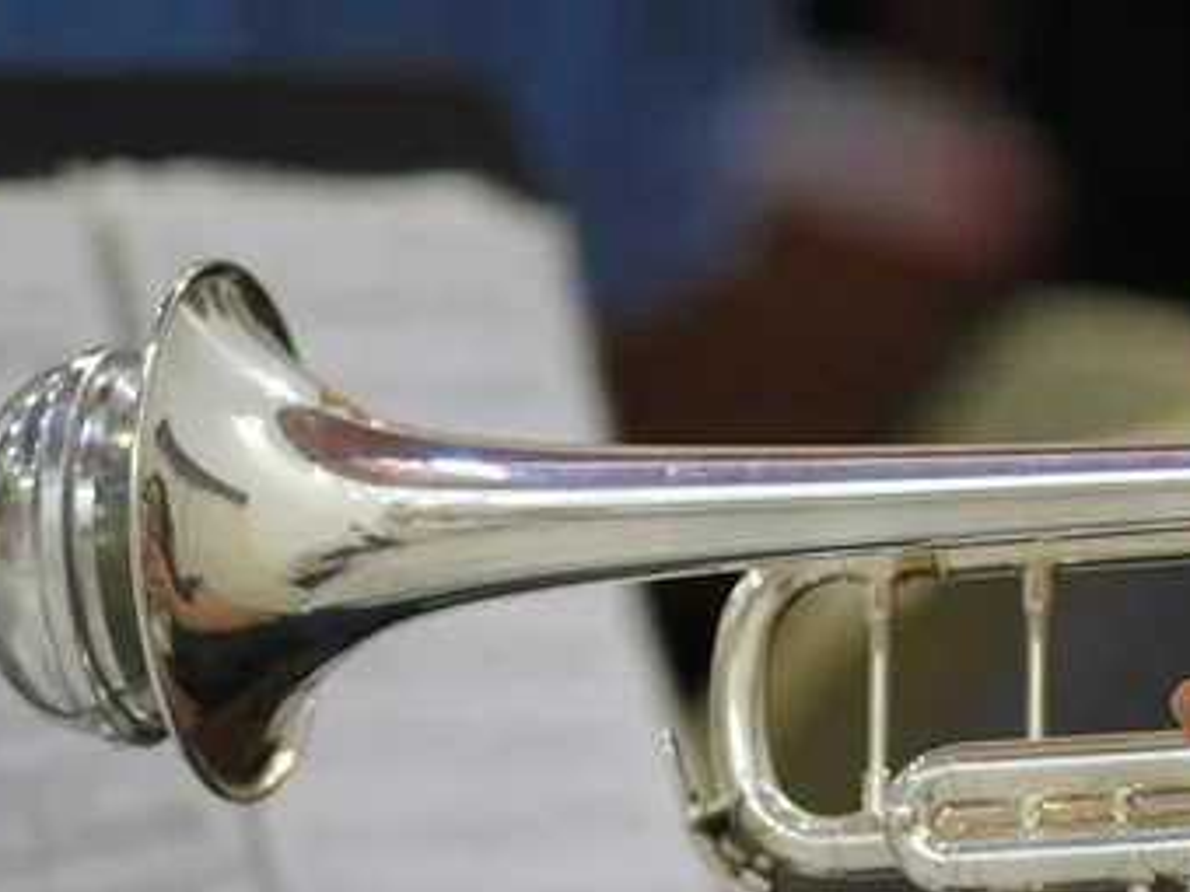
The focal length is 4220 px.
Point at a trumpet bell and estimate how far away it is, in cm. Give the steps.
Position in the image: (148, 536)
Edges: (148, 739), (183, 278)
Apparent size = √((183 - 148)² + (739 - 278)²) = 462 px
Real size ≈ 10.4 cm
Depth = focal length · real size / apparent size = 4220 · 10.4 / 462 = 95.0 cm
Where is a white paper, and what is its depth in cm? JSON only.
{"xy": [516, 841], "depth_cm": 119.7}
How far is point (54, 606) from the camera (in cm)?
94.5
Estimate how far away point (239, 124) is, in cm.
120.3
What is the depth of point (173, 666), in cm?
93.9
